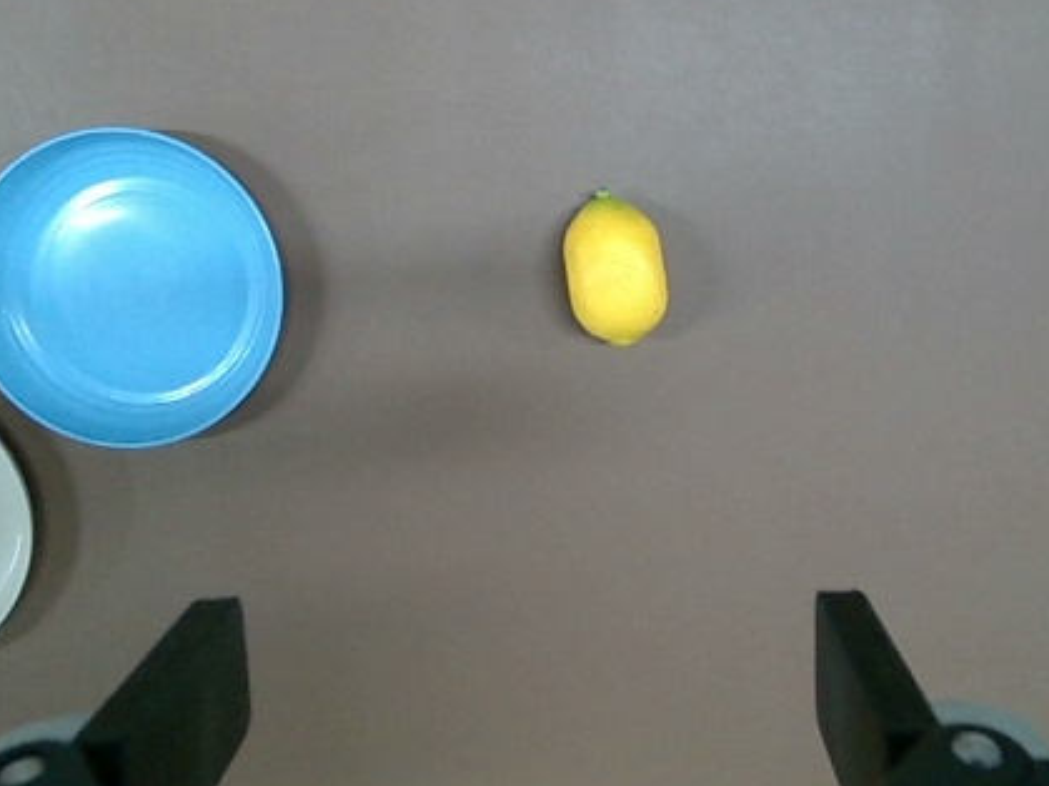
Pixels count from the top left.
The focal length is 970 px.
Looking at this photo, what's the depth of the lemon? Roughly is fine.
Looks like 56 cm.

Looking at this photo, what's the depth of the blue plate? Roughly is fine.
Looks like 61 cm.

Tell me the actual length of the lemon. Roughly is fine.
My estimate is 9 cm.

